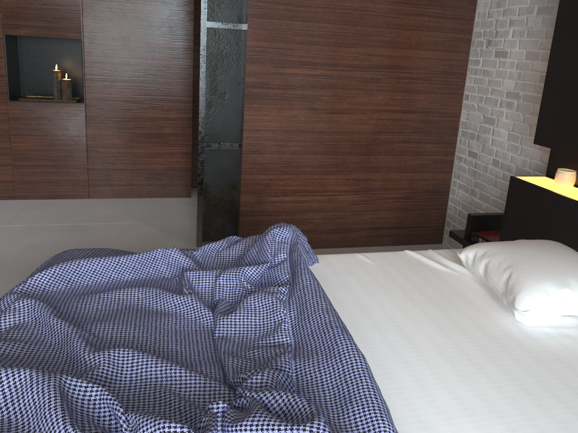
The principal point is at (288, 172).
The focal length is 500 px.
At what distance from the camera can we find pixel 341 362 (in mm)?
1221

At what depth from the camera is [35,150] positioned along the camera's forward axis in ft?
13.1

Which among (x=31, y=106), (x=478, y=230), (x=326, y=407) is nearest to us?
(x=326, y=407)

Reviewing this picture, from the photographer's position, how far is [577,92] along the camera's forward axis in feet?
7.43

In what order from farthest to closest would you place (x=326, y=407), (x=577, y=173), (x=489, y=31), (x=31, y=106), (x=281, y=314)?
(x=31, y=106) → (x=489, y=31) → (x=577, y=173) → (x=281, y=314) → (x=326, y=407)

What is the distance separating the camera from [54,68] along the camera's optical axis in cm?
395

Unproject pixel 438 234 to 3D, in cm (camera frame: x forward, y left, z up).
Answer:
(365, -110, -46)

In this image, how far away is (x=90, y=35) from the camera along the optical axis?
3877mm

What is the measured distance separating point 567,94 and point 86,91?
3355 millimetres

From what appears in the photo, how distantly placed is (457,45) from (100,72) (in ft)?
8.84

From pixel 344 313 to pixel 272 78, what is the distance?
1.73 metres

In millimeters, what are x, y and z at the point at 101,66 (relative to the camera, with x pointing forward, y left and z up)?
(3949, 1482, 839)

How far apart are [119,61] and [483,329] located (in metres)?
3.35

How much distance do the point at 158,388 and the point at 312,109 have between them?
2.25 meters

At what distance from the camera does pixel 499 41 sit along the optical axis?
3.06m

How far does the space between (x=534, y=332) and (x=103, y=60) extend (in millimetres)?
3519

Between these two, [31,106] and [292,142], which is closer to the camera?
[292,142]

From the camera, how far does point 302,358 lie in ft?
4.21

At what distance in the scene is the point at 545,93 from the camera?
2451 millimetres

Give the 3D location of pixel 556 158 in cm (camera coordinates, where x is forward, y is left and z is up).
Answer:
(252, -136, 7)

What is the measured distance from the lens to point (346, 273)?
2065mm

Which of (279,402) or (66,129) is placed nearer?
(279,402)

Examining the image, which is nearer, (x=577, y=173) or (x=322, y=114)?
(x=577, y=173)
